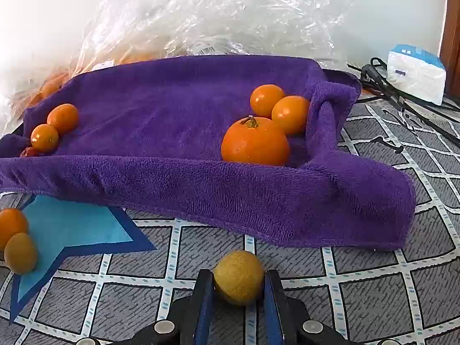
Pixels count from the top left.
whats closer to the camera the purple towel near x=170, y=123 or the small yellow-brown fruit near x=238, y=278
It looks like the small yellow-brown fruit is nearer.
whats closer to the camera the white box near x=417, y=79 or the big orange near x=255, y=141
It looks like the big orange is nearer.
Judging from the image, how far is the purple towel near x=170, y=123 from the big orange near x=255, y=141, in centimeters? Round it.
Around 11 cm.
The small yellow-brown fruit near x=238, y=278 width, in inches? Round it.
1 in wide.
